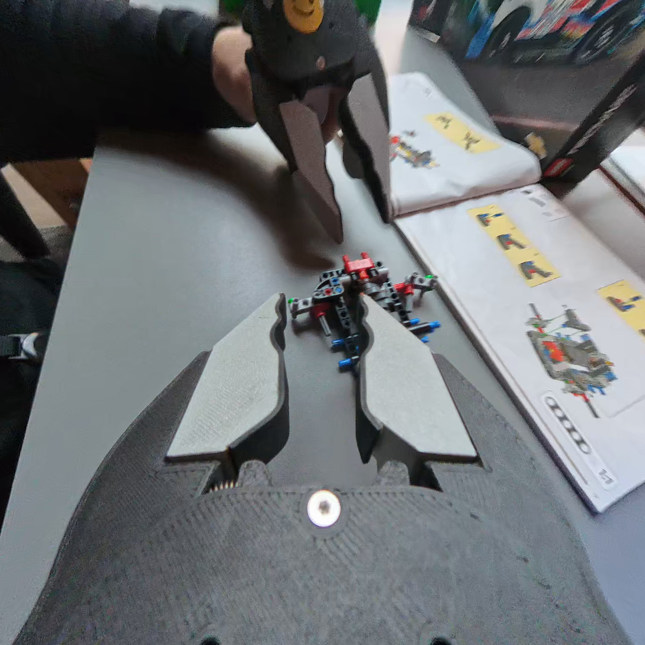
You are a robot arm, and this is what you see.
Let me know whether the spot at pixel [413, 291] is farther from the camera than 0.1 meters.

Yes.

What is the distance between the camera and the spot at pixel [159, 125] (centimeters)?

Approx. 29.4 centimeters.

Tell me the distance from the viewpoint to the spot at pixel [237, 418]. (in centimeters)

Approx. 7.1 centimeters.

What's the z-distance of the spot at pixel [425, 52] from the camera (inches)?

Approx. 17.8 inches.

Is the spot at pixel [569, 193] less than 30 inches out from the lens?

Yes.

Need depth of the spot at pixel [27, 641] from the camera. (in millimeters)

Approx. 39 millimeters.

